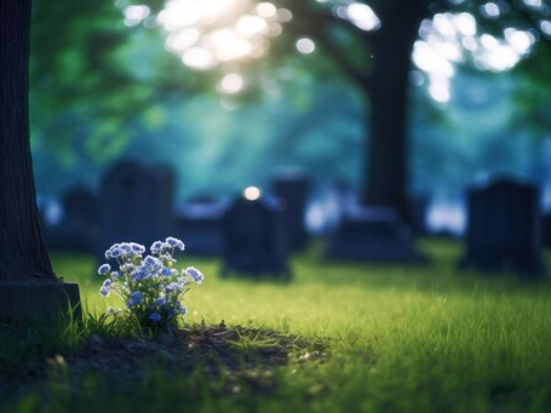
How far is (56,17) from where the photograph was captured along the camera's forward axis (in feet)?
63.9

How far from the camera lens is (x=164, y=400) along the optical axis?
389 centimetres

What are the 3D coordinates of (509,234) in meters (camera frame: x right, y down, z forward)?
(4.40, 0.52, 14.76)

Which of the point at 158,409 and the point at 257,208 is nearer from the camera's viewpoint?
the point at 158,409

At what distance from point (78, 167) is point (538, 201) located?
40041 millimetres

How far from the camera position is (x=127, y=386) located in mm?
4206

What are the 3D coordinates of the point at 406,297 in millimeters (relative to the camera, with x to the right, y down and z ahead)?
(1379, 958, 8251)

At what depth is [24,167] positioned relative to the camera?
5853 mm

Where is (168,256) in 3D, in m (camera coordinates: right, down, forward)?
(-0.79, 0.37, 5.77)

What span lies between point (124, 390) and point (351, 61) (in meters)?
23.1

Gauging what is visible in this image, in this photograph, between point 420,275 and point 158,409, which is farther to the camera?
point 420,275

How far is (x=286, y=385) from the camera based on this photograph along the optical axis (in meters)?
4.25

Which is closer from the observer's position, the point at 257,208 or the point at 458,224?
the point at 257,208

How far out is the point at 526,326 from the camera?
587cm

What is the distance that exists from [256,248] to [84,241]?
7.57 metres

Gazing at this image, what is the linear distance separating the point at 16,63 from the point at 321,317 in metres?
3.10

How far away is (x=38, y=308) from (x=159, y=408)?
218 centimetres

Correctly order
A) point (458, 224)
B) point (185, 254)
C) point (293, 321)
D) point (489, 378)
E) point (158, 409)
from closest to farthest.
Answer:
1. point (158, 409)
2. point (489, 378)
3. point (293, 321)
4. point (185, 254)
5. point (458, 224)

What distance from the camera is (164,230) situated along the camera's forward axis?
13.0 m

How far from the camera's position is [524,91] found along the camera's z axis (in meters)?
29.8

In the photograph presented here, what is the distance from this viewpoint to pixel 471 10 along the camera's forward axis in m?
21.0

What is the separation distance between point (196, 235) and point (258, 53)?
7007 mm

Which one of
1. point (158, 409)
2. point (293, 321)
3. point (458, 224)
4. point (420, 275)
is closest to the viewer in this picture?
point (158, 409)
